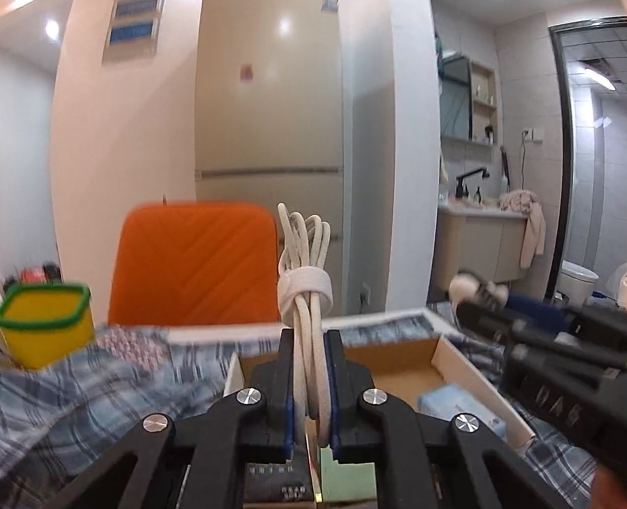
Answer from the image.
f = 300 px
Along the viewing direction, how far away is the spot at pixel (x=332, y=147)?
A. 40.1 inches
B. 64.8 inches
A

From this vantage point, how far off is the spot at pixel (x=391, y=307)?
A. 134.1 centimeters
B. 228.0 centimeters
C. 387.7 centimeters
A

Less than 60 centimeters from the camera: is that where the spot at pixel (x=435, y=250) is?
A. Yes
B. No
B

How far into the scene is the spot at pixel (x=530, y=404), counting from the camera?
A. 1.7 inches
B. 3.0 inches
B

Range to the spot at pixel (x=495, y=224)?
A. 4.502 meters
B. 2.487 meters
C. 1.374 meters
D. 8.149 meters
C

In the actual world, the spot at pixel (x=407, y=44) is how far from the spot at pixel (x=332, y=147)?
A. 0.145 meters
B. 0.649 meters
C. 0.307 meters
B

